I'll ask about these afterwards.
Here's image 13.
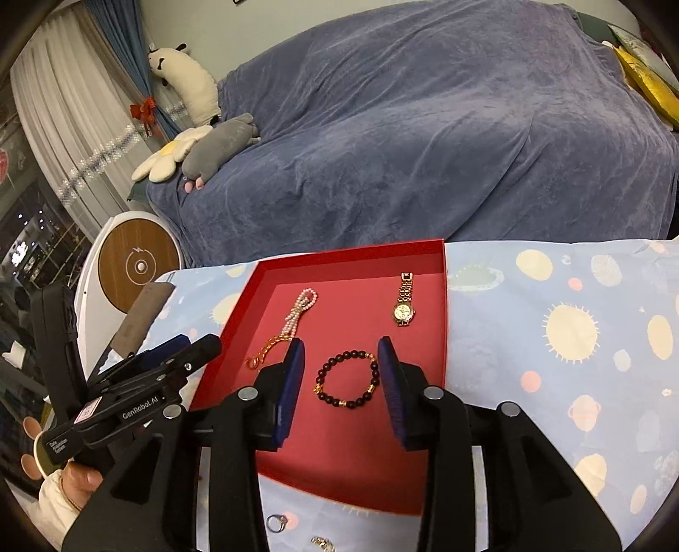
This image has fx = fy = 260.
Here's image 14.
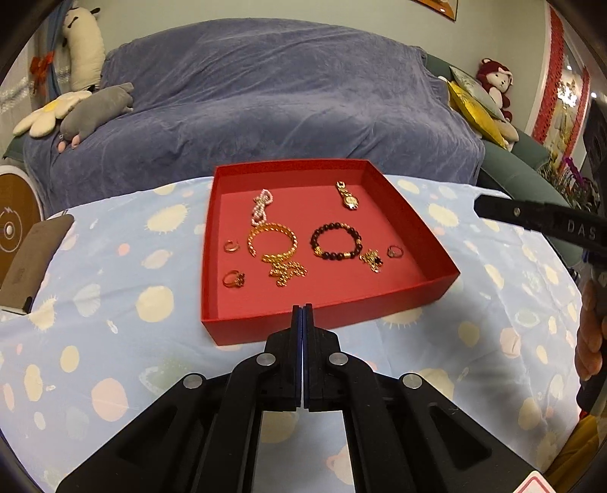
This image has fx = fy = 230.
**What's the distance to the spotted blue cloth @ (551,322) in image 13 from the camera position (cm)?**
Estimated at 18.9 cm.

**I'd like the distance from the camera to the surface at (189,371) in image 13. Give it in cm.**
It's 15.2 cm away.

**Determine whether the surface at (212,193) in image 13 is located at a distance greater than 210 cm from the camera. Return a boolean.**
false

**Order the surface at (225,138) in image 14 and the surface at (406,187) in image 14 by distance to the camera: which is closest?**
That would be the surface at (406,187) in image 14.

